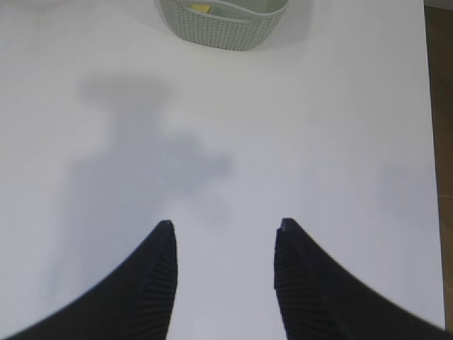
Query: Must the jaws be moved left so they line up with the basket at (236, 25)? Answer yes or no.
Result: No
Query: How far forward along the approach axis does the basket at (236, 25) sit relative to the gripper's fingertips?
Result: 30.4 centimetres
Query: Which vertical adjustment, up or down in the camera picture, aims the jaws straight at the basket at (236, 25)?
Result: Up
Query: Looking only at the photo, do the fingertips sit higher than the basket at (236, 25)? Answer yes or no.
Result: No
